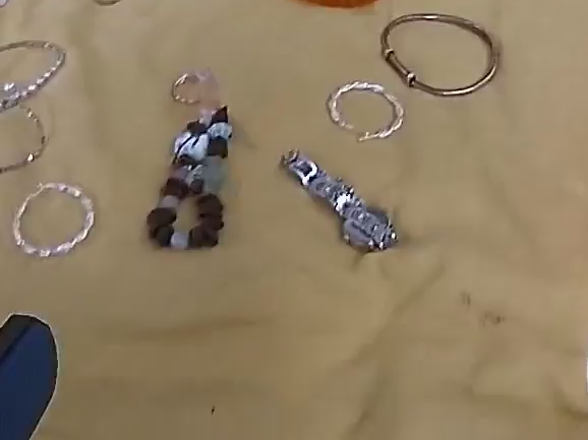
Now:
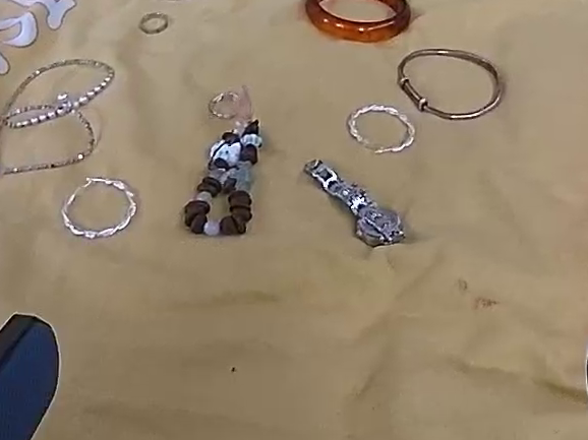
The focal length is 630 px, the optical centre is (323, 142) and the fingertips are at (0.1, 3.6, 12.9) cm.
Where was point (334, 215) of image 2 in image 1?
[317, 218]
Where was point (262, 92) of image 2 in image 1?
[231, 72]
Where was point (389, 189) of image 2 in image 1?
[377, 183]
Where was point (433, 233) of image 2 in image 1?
[430, 235]
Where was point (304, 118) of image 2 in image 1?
[279, 101]
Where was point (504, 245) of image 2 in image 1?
[509, 249]
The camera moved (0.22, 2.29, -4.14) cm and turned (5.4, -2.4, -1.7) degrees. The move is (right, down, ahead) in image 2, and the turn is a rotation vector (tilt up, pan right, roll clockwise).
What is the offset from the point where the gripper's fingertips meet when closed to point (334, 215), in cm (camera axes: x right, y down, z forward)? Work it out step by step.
In image 1: (317, 218)
Lens distortion: small
With the camera's turn undone = (317, 218) rotated by (-5.4, 2.4, 1.7) degrees = (340, 279)
Parallax in y = 279 - 215 = 64 px
Pixels from centre = 279 - 142 = 137 px
Depth = (focal length · move down - pixels from centre · move ahead) / parallax = (630 · 2.29 - 137 · (-4.14)) / 64 = (1442.7 - (-567.18)) / 64 = 2009.88 / 64 = 31.4 cm
Right of the camera = (x - centre x) · depth / focal length = (334 - 323) · 31.4 / 630 = 0.5 cm
Down from the camera = (y - centre y) · depth / focal length = (215 - 142) · 31.4 / 630 = 3.6 cm
Offset = (right, down, depth) - fingertips = (0.5, 3.6, 31.4) - (0.1, 3.6, 12.9) = (0.4, 0.0, 18.5) cm
Between the fingers? no
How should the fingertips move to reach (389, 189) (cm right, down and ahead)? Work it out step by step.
In image 1: (377, 183)
Lens distortion: small
With the camera's turn undone = (377, 183) rotated by (-5.4, 2.4, 1.7) degrees = (402, 246)
Parallax in y = 246 - 189 = 57 px
Pixels from centre = 246 - 142 = 104 px
Depth = (focal length · move down - pixels from centre · move ahead) / parallax = (630 · 2.29 - 104 · (-4.14)) / 57 = (1442.7 - (-430.56)) / 57 = 1873.26 / 57 = 32.9 cm
Right of the camera = (x - centre x) · depth / focal length = (389 - 323) · 32.9 / 630 = 3.4 cm
Down from the camera = (y - centre y) · depth / focal length = (189 - 142) · 32.9 / 630 = 2.5 cm
Offset = (right, down, depth) - fingertips = (3.4, 2.5, 32.9) - (0.1, 3.6, 12.9) = (3.3, -1.1, 20.0) cm
Between the fingers? no
